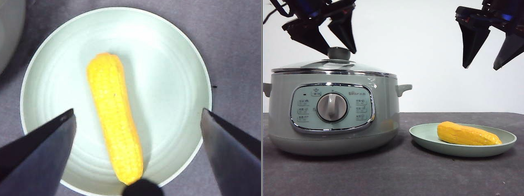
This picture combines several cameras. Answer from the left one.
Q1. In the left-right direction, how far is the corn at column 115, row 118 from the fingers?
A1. Left: 2.3 cm

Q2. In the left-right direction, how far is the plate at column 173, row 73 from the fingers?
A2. Right: 4.1 cm

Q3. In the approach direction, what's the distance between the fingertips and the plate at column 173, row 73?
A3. 15.1 cm

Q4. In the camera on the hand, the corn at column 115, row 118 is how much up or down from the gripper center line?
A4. Down: 6.4 cm

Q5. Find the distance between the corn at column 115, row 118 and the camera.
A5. 24.6 cm

